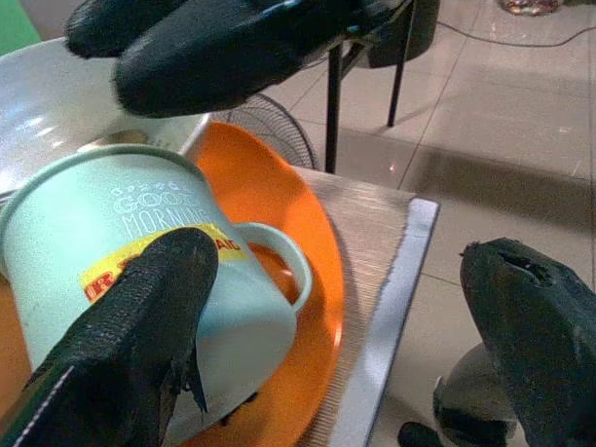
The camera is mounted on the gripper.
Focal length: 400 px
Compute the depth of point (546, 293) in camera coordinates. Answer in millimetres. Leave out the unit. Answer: 70
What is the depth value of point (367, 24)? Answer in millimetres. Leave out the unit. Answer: 95
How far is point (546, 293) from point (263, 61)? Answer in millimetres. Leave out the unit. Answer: 75
